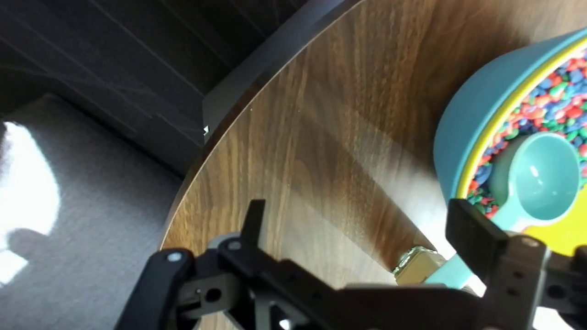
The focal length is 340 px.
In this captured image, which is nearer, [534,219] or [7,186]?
[534,219]

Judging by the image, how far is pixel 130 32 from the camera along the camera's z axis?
1103 millimetres

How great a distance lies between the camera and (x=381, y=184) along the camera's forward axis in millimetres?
274

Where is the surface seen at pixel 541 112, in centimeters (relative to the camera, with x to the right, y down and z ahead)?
(15.2, -3.4, 20.9)

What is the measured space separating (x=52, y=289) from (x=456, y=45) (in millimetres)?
1023

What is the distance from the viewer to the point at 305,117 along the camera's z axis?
8.95 inches

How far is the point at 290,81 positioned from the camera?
212 millimetres

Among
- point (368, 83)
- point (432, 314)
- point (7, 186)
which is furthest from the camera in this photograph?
point (7, 186)

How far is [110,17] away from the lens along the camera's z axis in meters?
1.069

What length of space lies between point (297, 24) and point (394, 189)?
92.2 centimetres

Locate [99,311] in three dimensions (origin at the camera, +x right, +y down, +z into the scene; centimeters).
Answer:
(-53.3, 39.2, 91.2)

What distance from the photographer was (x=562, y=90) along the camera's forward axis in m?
0.198

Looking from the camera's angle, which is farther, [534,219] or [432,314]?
[534,219]

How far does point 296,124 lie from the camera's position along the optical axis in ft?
0.750

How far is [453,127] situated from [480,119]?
0.106ft

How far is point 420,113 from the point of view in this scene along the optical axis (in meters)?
0.249

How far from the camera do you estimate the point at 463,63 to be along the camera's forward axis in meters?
0.235

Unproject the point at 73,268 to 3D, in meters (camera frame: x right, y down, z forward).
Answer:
(-0.551, 0.251, 0.835)

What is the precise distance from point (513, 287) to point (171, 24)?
49.12 inches

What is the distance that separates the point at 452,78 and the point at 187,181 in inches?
7.92

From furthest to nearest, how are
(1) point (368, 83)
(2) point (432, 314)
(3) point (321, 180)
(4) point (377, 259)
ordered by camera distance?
(4) point (377, 259) → (3) point (321, 180) → (1) point (368, 83) → (2) point (432, 314)

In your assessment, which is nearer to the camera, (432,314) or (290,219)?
(432,314)

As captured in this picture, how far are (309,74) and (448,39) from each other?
97 millimetres
